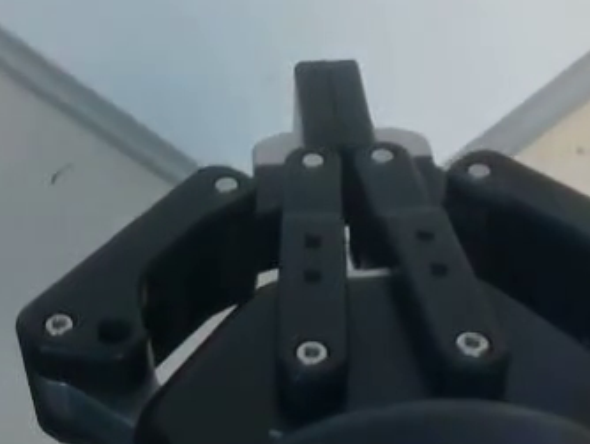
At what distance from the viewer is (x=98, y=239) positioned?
50.6cm

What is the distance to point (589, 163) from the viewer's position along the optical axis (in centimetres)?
47.0

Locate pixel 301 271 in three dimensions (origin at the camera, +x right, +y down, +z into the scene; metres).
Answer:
(0.001, 0.007, 0.149)

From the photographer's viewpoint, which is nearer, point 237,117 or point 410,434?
point 410,434

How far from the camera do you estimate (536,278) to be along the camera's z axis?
17.8 cm

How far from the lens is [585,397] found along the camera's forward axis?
0.134 meters

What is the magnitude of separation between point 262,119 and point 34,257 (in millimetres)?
142

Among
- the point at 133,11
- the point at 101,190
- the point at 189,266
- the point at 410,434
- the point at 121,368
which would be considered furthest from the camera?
the point at 101,190

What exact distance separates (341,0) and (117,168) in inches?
5.03

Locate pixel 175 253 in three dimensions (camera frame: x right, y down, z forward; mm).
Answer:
(-19, 5, 170)

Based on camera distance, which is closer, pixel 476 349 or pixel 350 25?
pixel 476 349

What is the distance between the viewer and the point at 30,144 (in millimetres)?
466

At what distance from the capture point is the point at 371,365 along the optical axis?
13.7cm

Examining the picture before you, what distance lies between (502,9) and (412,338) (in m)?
0.301

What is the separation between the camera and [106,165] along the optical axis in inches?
18.63

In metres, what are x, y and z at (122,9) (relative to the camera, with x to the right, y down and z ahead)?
(-0.067, -0.083, 0.419)

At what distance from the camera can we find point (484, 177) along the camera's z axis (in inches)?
7.22

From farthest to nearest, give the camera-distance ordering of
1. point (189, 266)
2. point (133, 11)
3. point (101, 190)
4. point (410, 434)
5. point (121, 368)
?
point (101, 190) > point (133, 11) > point (189, 266) > point (121, 368) > point (410, 434)

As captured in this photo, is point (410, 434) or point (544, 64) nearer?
point (410, 434)

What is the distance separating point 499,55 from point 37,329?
315 mm

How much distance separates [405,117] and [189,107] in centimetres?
9.0

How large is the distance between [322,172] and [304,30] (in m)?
0.254

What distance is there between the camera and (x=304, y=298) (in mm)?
143
